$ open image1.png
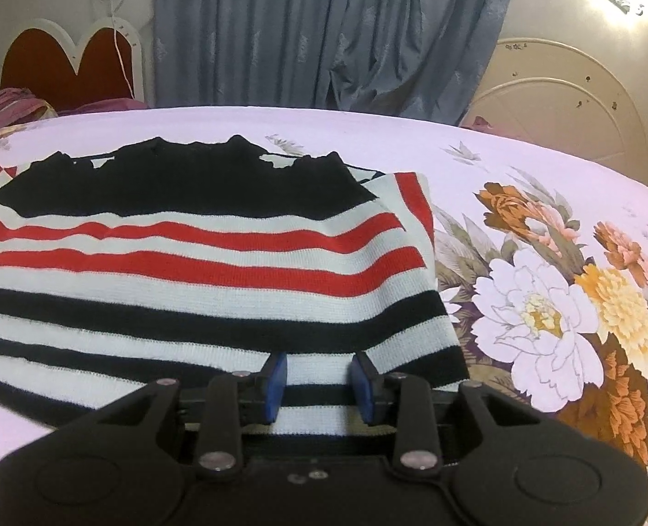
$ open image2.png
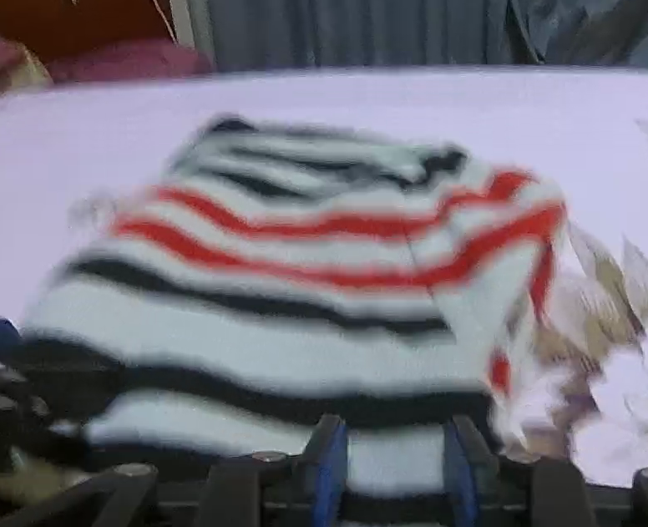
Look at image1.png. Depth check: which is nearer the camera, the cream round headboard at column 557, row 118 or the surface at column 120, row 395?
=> the surface at column 120, row 395
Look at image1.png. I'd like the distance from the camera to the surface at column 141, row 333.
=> 15.3 centimeters
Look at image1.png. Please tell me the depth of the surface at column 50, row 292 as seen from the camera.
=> 15.6 centimeters
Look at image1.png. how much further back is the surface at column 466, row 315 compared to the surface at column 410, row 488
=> 15.1 centimeters
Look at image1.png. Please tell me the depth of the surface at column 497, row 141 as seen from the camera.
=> 46.1 centimeters
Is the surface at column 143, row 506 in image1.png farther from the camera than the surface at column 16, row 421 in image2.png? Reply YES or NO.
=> NO
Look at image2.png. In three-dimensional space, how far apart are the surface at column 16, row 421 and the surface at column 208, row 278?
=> 11.8 centimeters
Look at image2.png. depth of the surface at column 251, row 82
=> 55.4 centimeters
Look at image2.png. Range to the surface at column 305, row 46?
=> 155.0 centimeters
